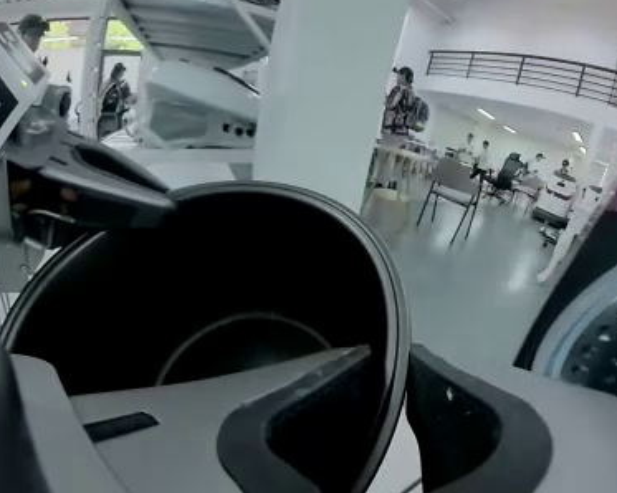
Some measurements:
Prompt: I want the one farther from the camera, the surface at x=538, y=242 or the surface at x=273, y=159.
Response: surface at x=538, y=242

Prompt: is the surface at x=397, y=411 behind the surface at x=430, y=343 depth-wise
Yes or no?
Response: no

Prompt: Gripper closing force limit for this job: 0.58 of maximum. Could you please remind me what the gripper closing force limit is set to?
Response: The gripper closing force limit is set to 0.58 of maximum.

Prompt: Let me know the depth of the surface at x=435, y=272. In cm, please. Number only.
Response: 173.8

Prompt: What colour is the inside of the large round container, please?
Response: The inside of the container is black.

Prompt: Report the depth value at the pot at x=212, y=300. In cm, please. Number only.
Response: 20.7

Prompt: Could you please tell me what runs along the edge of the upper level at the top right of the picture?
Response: A dark metal railing

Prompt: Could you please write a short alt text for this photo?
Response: A robot gripper holds the rim of a round, open container in a bright, busy indoor workspace.

